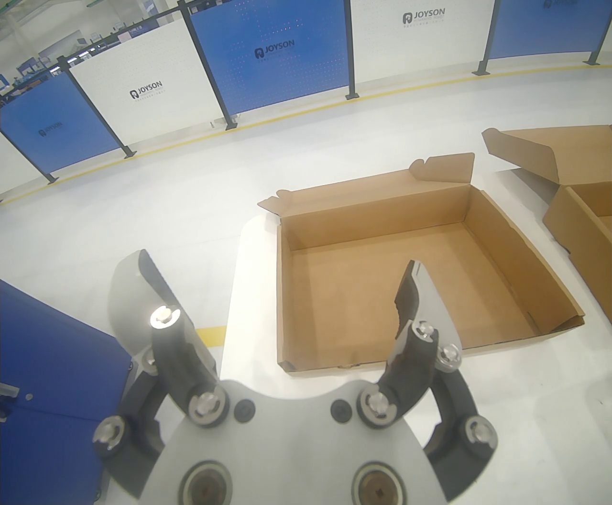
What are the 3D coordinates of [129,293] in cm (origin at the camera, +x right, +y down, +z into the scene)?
(-6.2, 1.5, 8.2)

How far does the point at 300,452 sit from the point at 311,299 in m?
0.30

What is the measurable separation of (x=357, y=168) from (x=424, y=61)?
6.148ft

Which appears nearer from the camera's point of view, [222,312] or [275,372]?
[275,372]

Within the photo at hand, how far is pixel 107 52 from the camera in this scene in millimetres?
2231

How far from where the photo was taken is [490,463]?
19.7 centimetres

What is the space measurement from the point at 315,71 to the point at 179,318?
10.479ft

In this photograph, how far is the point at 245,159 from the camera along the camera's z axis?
2310 mm

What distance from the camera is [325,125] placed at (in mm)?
2412

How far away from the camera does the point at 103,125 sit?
286.0 cm

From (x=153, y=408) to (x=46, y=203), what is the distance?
14.377ft

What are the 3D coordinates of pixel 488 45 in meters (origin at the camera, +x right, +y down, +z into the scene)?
(2.129, -2.282, 2.240)

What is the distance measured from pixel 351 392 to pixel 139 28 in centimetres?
351.9

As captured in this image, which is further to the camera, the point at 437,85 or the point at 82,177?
the point at 82,177

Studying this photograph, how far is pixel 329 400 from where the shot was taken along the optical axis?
61mm

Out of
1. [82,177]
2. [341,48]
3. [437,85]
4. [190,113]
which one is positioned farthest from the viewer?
[82,177]

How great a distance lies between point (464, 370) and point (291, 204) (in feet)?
1.30

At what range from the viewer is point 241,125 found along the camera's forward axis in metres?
2.93

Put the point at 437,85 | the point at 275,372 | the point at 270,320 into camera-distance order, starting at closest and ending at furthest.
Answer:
the point at 275,372
the point at 270,320
the point at 437,85

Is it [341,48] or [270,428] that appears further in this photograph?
[341,48]

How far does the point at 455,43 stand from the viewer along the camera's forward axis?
2.27 m

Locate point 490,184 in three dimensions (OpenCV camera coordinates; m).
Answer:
(0.379, -0.132, 0.426)

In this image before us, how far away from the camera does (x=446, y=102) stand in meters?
2.21
